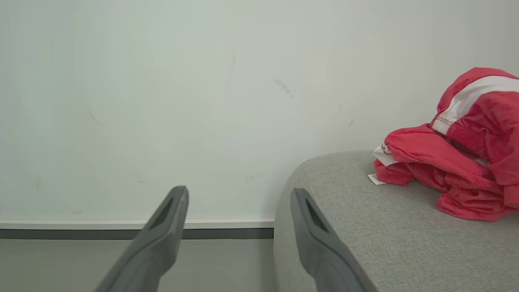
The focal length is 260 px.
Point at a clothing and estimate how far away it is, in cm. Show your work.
Pixel: (483, 147)
Opposite edges: (454, 216), (513, 75)
Span in the image = √((513 - 454)² + (216 - 75)²) = 153 px
Real span ≈ 17.1 cm
Depth = focal length × real span / span in the image = 260 × 17.1 / 153 = 29.1 cm
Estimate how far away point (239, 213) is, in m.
0.73
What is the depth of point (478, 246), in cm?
24.9
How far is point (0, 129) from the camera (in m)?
0.61
